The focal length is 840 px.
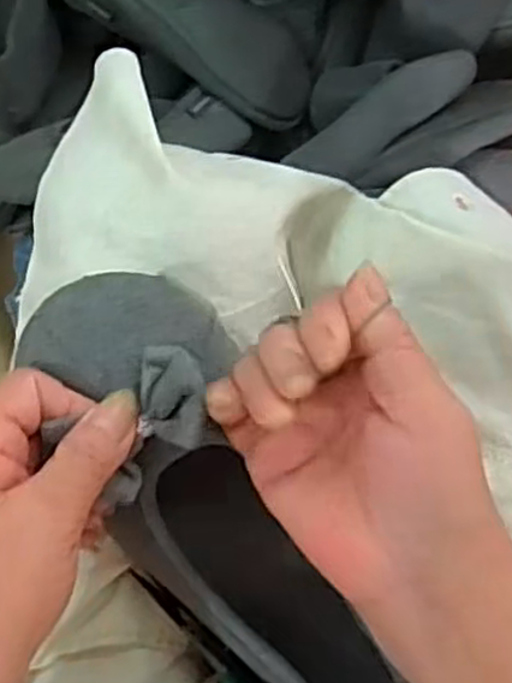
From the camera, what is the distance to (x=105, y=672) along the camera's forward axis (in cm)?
40.0

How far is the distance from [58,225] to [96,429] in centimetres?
15.7

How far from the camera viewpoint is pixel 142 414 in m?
0.336

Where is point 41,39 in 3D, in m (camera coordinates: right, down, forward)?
(-0.198, -0.281, 0.738)

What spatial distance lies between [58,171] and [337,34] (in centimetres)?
44.0

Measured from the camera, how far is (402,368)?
0.306m

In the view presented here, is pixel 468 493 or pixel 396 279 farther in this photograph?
pixel 396 279

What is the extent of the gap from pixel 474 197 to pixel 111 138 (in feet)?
0.613

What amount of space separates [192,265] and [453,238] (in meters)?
0.120

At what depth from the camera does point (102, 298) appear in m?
0.344

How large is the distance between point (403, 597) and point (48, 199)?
0.269m

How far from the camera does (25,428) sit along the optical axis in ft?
1.062

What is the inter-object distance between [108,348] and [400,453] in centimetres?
11.9

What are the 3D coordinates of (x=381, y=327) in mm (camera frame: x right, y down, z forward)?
(43, -6, 307)

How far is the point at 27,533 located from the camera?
0.289m

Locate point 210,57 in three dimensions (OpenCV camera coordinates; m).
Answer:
(-0.039, -0.248, 0.713)

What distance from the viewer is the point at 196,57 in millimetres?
713

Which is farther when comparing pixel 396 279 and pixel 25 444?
pixel 396 279

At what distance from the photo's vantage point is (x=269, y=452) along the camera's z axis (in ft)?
1.137

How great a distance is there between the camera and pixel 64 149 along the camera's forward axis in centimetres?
45.3
